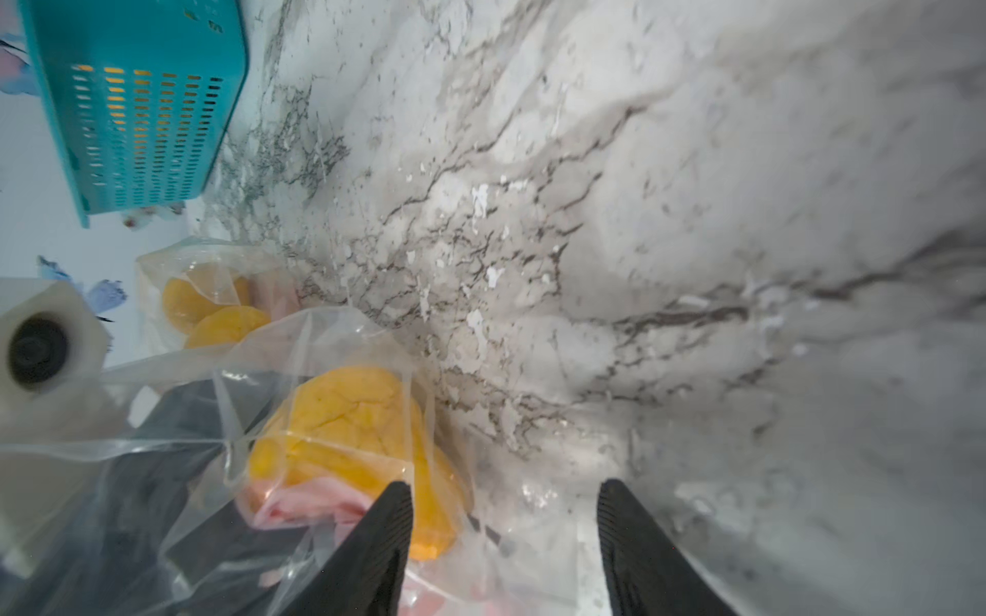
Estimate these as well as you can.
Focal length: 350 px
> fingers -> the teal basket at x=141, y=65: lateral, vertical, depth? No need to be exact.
226 millimeters left; 118 millimeters up; 194 millimeters forward.
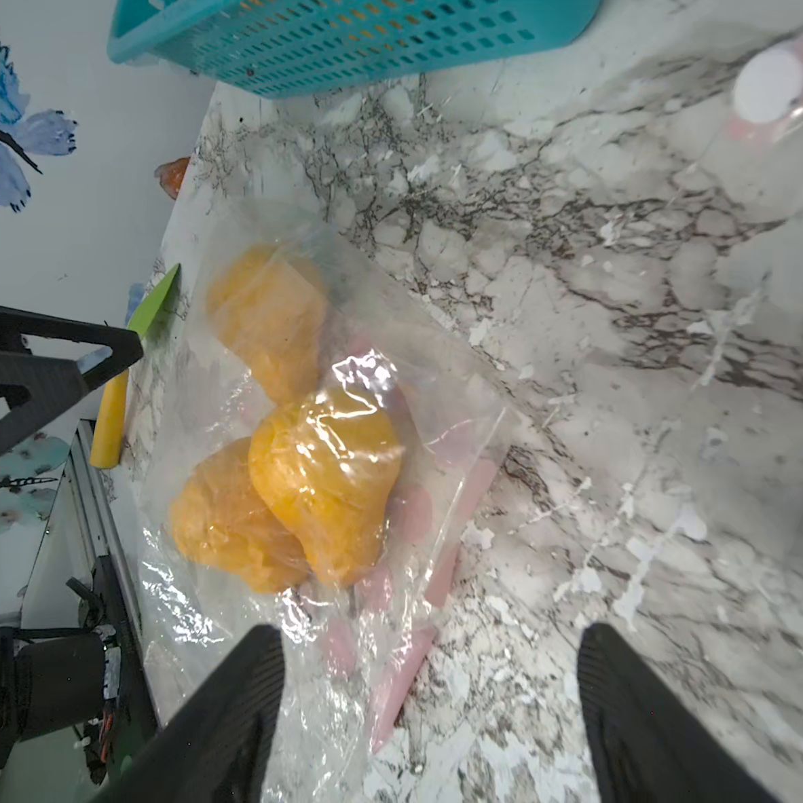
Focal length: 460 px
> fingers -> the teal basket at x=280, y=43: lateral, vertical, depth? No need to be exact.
77 millimeters left; 136 millimeters up; 236 millimeters forward.
